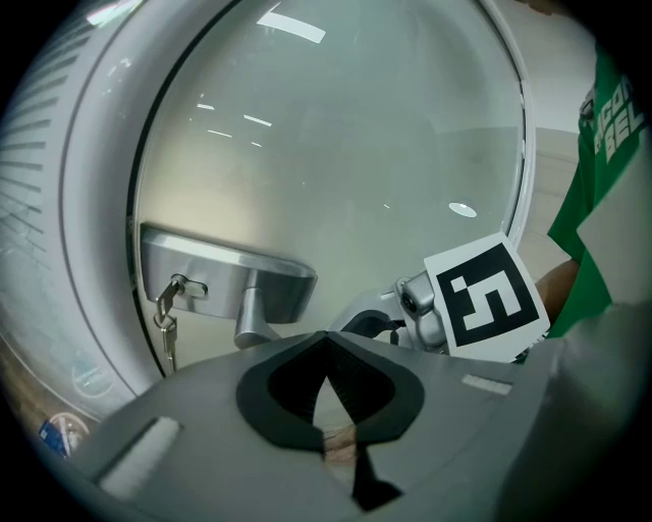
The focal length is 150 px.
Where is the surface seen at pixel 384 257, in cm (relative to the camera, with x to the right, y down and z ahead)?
(7.9, 0.0, 20.1)

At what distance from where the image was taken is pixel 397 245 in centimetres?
20.0

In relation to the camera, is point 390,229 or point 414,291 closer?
point 414,291

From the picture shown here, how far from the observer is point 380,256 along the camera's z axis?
197 millimetres

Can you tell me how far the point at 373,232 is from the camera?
0.582 feet

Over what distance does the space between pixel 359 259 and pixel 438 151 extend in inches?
7.47

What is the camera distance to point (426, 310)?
0.320 ft

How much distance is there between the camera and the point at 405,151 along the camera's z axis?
0.479 feet

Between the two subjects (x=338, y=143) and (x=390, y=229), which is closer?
(x=338, y=143)

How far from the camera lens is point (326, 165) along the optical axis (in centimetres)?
12.9

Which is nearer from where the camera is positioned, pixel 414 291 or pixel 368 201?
pixel 414 291

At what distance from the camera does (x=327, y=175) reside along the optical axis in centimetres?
13.4

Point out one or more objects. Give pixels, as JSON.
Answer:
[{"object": "key", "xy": [166, 311]}, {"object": "handle plate", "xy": [224, 270]}]

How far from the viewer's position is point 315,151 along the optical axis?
12.1cm

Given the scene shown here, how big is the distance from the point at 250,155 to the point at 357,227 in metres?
0.126

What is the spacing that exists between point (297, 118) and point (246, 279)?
156mm

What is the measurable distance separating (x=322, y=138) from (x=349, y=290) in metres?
0.178

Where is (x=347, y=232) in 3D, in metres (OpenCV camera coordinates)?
(0.024, -0.027, 0.166)
